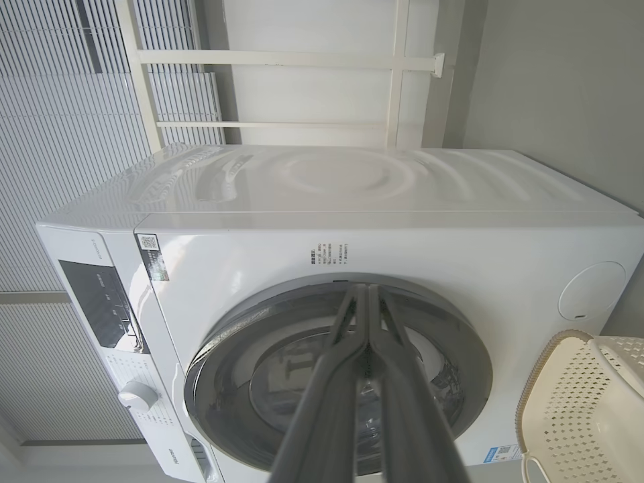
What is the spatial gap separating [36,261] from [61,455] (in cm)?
149.2

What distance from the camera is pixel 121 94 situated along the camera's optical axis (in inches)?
54.35

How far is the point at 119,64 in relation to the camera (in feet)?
4.380

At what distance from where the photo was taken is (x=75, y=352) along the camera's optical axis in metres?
1.924

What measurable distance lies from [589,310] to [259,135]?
48.12 inches

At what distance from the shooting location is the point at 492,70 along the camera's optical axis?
94.3cm

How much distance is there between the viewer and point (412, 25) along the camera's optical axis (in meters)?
1.217

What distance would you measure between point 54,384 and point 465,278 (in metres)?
2.552

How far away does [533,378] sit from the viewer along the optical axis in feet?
1.598

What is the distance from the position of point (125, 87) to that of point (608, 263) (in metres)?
1.606

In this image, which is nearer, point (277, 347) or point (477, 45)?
point (277, 347)

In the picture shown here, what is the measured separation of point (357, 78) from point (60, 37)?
43.07 inches

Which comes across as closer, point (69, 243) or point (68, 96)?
point (69, 243)

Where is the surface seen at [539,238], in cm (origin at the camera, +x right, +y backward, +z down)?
(28.6, -40.4, -0.5)

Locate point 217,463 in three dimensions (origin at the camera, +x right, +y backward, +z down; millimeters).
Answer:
(-196, -592, 410)

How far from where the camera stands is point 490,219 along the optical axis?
0.422m

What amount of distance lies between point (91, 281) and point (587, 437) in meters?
0.839

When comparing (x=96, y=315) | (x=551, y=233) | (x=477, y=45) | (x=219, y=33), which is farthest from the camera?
(x=219, y=33)

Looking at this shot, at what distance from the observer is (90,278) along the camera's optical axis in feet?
1.564

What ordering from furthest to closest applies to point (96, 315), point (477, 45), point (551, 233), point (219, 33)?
point (219, 33) → point (477, 45) → point (96, 315) → point (551, 233)

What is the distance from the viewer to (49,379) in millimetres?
2011

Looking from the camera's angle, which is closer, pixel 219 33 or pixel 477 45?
pixel 477 45

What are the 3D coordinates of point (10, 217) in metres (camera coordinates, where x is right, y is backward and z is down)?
(-1.367, -1.553, -0.102)
